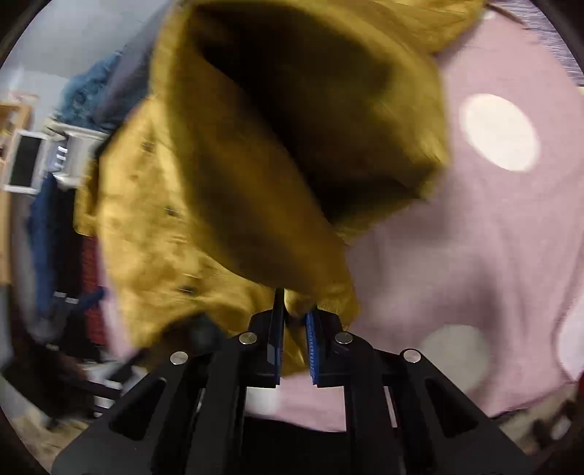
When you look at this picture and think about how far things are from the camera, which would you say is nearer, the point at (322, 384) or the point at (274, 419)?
The point at (322, 384)
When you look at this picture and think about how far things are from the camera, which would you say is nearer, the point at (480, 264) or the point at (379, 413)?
The point at (379, 413)
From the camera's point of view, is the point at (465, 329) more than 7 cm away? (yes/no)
Yes
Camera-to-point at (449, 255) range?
14.2 cm
